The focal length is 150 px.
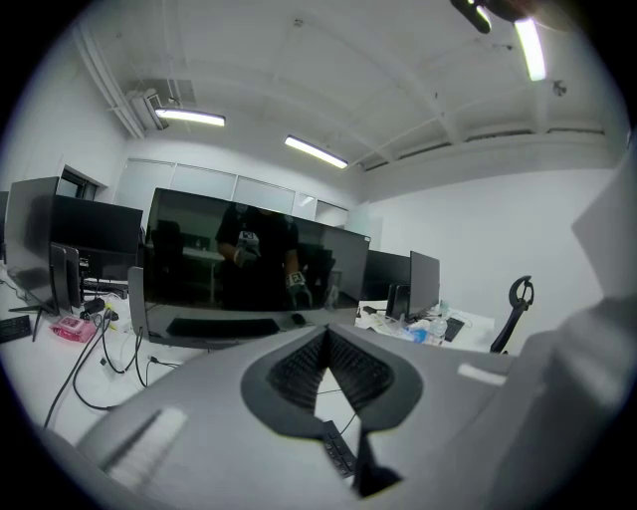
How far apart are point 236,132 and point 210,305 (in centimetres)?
352.9

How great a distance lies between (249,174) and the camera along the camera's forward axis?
254.6 centimetres

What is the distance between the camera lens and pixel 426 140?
86.44 inches

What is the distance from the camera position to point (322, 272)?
16.93 inches

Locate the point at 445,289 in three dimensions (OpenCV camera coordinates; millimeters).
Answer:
(1883, 548, 1839)

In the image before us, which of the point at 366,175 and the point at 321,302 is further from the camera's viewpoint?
the point at 366,175

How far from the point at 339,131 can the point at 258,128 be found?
1.698 m

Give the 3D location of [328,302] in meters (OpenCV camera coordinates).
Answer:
(0.027, 0.154, 0.453)

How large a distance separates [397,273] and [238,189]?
288.6 centimetres

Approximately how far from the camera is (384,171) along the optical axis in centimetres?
326.5

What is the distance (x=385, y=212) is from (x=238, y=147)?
3347mm

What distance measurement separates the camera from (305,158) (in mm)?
3041

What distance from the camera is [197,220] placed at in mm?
269

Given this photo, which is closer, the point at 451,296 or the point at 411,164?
the point at 451,296

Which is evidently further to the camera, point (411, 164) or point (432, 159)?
point (411, 164)

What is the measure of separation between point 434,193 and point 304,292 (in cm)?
295.3

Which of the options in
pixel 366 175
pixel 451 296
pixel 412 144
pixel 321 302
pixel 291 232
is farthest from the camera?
pixel 366 175

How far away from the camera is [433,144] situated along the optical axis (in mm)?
2130

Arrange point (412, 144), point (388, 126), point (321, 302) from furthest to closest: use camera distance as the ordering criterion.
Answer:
point (412, 144) > point (388, 126) > point (321, 302)

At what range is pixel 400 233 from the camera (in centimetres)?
269.4

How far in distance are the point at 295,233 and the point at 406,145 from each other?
3661 millimetres

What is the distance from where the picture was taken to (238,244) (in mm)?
318

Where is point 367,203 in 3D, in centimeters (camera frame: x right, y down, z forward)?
(104.3, -108.7, 312.1)
